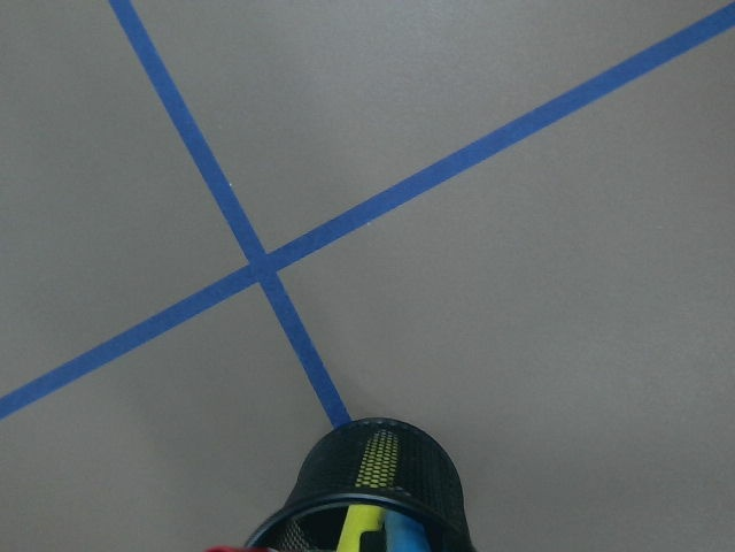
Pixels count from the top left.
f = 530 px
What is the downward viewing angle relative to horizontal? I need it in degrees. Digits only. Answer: 85
